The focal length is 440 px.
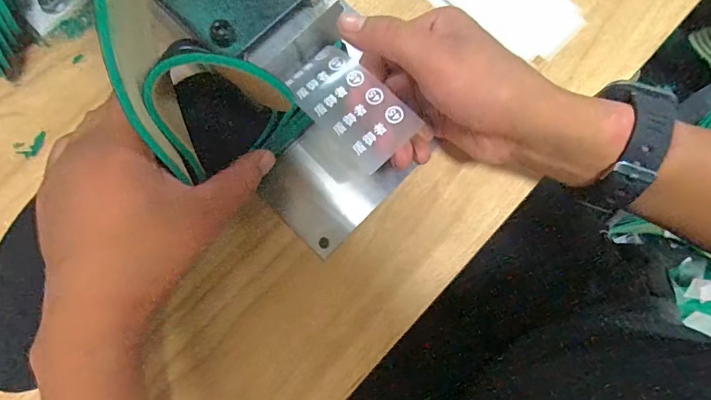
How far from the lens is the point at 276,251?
0.29 meters

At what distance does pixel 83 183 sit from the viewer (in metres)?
0.20

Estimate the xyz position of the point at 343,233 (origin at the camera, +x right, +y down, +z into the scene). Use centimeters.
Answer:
(-0.8, 2.2, 28.7)

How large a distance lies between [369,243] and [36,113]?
251 millimetres

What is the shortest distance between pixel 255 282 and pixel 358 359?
0.268 ft

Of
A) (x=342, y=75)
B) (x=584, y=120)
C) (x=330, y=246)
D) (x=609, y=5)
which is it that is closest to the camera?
(x=584, y=120)

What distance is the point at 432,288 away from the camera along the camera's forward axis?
0.915ft

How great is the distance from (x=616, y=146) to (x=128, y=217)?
24.3 centimetres

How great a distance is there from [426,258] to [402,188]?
48mm

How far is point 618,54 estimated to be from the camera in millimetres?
311

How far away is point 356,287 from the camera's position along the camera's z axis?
283 millimetres

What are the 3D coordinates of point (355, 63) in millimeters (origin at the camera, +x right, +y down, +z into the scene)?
(0, -81, 261)

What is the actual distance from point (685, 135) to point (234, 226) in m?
0.26

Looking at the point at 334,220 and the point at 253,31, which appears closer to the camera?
the point at 253,31

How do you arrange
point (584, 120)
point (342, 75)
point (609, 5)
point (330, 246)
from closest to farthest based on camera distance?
1. point (584, 120)
2. point (342, 75)
3. point (330, 246)
4. point (609, 5)

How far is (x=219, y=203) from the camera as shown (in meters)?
0.23

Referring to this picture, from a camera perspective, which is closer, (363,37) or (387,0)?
(363,37)

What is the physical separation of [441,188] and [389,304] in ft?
0.27

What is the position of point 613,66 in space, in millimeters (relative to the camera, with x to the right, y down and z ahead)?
(181, -94, 308)

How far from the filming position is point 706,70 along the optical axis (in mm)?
717

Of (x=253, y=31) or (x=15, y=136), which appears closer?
(x=253, y=31)

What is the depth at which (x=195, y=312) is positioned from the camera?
0.28 metres

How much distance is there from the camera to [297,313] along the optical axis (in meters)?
0.28
